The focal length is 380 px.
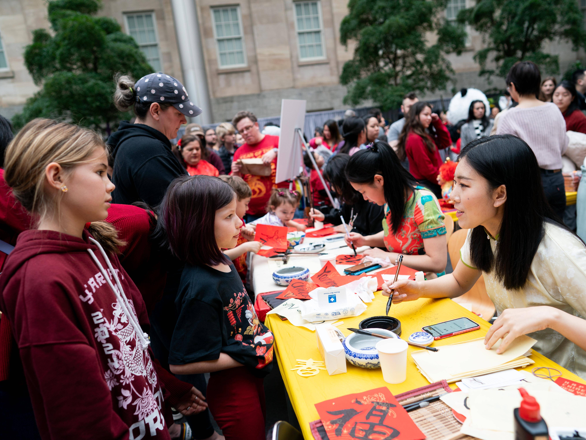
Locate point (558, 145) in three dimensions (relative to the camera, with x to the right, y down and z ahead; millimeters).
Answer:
(2325, -653, 3247)

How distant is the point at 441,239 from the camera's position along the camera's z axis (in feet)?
7.59

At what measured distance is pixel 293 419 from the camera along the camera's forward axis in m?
2.13

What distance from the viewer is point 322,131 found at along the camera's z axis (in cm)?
884

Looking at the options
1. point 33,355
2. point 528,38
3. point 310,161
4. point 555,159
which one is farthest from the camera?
point 528,38

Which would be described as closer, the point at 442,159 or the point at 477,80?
the point at 442,159

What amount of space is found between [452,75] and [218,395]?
659 inches

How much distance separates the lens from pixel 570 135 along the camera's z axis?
143 inches

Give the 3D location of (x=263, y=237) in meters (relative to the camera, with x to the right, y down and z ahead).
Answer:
(-0.22, 0.13, 2.88)

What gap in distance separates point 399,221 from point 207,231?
139 centimetres

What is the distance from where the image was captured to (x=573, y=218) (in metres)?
3.57

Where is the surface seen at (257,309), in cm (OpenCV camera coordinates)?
(-19, 48, 203)

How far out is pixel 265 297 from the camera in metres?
2.08

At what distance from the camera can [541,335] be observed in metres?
1.42

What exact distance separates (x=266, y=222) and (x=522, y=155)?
2.44m

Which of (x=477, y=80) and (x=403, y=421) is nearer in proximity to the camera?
(x=403, y=421)

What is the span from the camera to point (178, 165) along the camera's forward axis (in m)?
2.19

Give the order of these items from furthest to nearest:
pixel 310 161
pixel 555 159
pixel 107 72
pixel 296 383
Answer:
pixel 107 72
pixel 310 161
pixel 555 159
pixel 296 383

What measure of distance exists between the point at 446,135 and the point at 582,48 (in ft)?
50.1

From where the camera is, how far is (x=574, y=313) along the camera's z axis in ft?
4.55

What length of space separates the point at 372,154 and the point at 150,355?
1.72 metres

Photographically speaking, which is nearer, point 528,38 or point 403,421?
point 403,421

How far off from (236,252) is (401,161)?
10.0 ft
